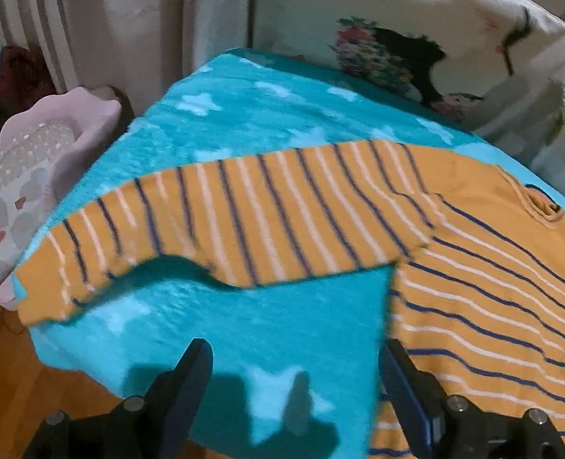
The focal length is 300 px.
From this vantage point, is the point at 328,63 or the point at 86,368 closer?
the point at 86,368

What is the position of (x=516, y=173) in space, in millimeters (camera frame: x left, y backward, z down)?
(-372, -363, -105)

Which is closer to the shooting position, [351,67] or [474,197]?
[474,197]

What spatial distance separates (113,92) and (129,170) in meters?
0.596

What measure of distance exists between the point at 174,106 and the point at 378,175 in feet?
0.840

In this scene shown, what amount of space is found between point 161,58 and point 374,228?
1.733 ft

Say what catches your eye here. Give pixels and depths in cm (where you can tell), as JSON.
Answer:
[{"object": "patterned cushion", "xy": [16, 194]}, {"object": "turquoise star blanket", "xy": [252, 328], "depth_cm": 20.9}, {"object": "small mustard-yellow sweater", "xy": [484, 290], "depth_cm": 23.6}]

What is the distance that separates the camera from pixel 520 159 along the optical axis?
0.414 m

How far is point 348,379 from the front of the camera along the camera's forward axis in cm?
19.3

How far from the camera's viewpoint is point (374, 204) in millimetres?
263

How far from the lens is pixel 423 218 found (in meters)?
0.250

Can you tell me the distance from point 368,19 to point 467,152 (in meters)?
0.232

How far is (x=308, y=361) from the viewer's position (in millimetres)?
198

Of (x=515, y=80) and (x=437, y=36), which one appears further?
(x=515, y=80)

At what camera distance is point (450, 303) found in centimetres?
22.4

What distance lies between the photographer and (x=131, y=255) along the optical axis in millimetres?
202

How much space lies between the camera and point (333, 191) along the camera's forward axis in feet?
0.912

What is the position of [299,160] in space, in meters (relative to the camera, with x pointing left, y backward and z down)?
(-0.017, -0.296, -0.070)
